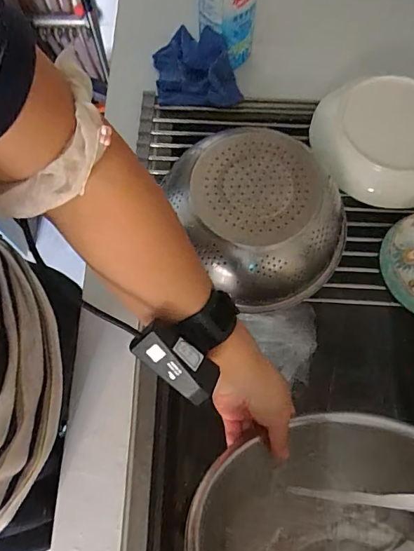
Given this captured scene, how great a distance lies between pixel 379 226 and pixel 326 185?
4.56 inches

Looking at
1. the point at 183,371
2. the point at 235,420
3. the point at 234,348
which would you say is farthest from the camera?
the point at 235,420

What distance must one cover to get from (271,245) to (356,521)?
29.4cm

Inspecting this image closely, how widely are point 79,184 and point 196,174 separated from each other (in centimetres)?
22.2

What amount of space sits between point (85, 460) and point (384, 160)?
1.593 ft

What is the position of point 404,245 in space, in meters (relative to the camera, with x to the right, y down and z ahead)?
(0.220, -0.034, 0.481)

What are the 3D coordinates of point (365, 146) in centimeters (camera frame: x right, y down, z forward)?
(19.7, -15.9, 53.5)

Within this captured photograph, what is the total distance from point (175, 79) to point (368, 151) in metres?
0.281

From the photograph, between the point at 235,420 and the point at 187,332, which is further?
the point at 235,420

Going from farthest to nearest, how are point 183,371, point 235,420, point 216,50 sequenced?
1. point 216,50
2. point 235,420
3. point 183,371

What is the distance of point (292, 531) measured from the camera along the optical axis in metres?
0.422

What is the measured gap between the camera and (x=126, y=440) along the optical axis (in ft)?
1.491

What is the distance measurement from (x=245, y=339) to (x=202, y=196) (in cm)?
16.6

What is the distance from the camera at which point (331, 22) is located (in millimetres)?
862

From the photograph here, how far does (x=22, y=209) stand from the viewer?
27.3 centimetres

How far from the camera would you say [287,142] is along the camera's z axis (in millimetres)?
494

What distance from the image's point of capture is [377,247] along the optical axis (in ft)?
1.750

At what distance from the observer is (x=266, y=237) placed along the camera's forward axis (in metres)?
0.446

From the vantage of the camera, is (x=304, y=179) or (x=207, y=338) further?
(x=304, y=179)

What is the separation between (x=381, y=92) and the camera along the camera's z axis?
1.816 feet

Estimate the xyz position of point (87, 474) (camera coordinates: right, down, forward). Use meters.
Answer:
(-0.123, 0.206, 0.446)

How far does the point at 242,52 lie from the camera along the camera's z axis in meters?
0.610
